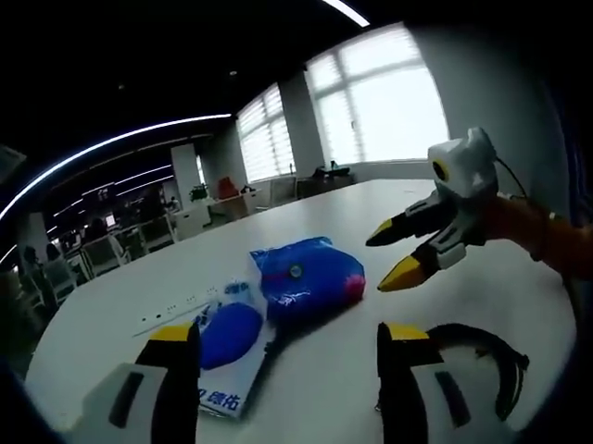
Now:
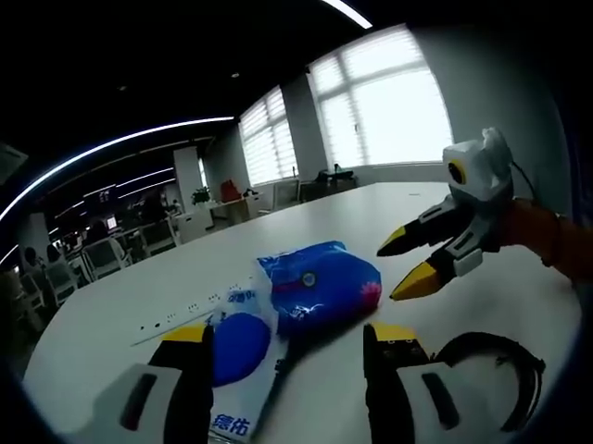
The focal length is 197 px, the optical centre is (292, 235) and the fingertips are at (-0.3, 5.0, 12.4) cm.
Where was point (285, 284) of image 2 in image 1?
[273, 275]
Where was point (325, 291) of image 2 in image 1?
[311, 282]
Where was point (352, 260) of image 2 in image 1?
[337, 254]
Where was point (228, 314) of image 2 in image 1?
[224, 304]
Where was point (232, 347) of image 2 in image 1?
[226, 333]
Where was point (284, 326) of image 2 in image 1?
[273, 312]
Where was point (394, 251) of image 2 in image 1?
[381, 242]
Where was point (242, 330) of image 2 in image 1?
[236, 318]
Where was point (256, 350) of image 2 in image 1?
[248, 335]
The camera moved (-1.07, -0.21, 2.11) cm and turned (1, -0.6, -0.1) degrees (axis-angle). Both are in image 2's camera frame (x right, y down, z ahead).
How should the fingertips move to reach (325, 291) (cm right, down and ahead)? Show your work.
Same point in image 1: (311, 282)
Lens distortion: small
Without the rotation = (311, 282) rotated by (-1, 0.6, 0.1) degrees = (313, 286)
Disparity in x = 313 − 325 = -12 px
Pixels from centre = 313 − 292 = 21 px
Depth = (focal length × move right − pixels from centre × move ahead) ÷ disparity = (197 × (-1.07) − 21 × 2.11) ÷ (-12) = (-210.79 − 44.31) ÷ (-12) = -255.1 ÷ (-12) = 21.3 cm
Right of the camera ≈ 3.7 cm
Down from the camera ≈ 6.3 cm
From the fingertips = (right, down, depth) − fingertips = (3.7, 6.3, 21.3) − (-0.3, 5.0, 12.4) = (4.0, 1.3, 8.9) cm
Would closing now pinch that exact spot? no
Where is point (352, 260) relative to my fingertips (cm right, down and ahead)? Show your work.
Same point in image 1: (337, 254)
Lens distortion: small
Without the rotation = (337, 254) rotated by (-1, 0.6, 0.1) degrees = (339, 258)
Disparity in x = 339 − 352 = -13 px
Pixels from centre = 339 − 292 = 47 px
Depth = (focal length × move right − pixels from centre × move ahead) ÷ disparity = (197 × (-1.07) − 47 × 2.11) ÷ (-13) = (-210.79 − 99.17) ÷ (-13) = -309.96 ÷ (-13) = 23.8 cm
Right of the camera ≈ 7.5 cm
Down from the camera ≈ 3.1 cm
From the fingertips = (right, down, depth) − fingertips = (7.5, 3.1, 23.8) − (-0.3, 5.0, 12.4) = (7.8, -1.9, 11.4) cm
Would closing now pinch that exact spot? no
